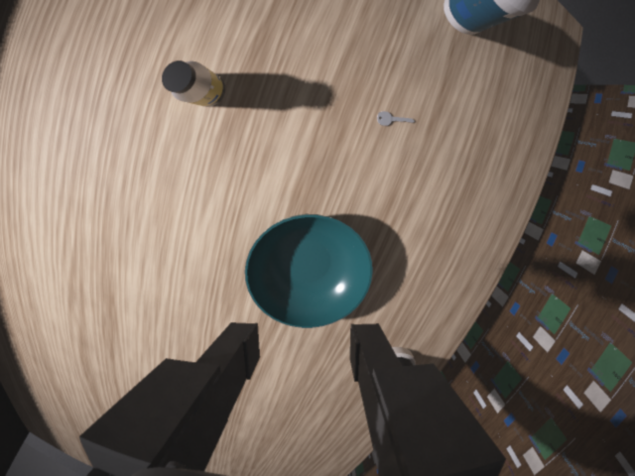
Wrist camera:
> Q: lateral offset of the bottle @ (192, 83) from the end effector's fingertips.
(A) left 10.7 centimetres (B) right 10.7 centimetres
(A)
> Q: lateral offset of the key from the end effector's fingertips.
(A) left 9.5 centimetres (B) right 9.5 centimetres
(B)
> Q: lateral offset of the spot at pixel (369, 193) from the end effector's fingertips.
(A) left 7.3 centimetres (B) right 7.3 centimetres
(B)
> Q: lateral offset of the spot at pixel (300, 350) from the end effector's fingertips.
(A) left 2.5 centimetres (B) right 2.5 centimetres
(A)
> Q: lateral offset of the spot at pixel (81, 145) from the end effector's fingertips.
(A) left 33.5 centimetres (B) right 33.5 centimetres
(A)
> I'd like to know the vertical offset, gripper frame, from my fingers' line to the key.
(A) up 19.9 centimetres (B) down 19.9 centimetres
(A)
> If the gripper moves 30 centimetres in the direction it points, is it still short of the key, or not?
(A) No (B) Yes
(A)
